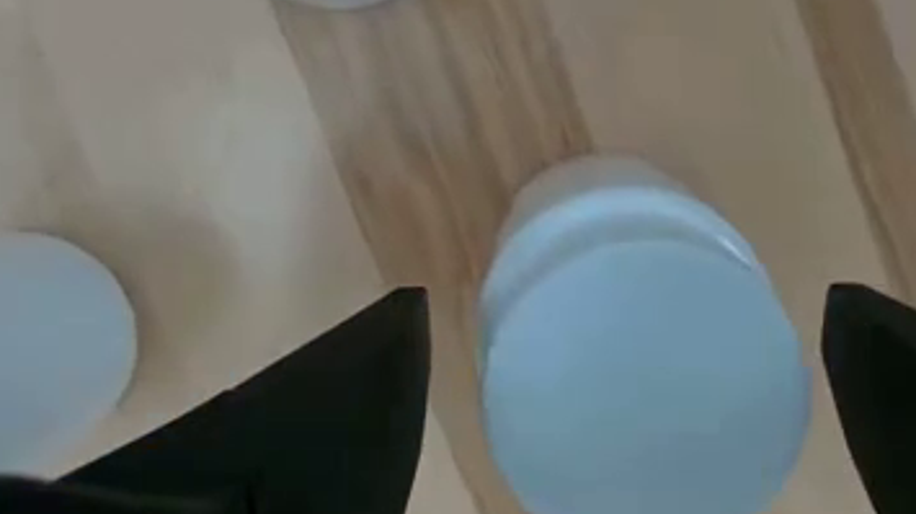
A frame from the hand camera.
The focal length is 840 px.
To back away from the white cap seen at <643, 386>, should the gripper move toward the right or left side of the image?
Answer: left
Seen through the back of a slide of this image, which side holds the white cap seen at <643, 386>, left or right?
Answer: left
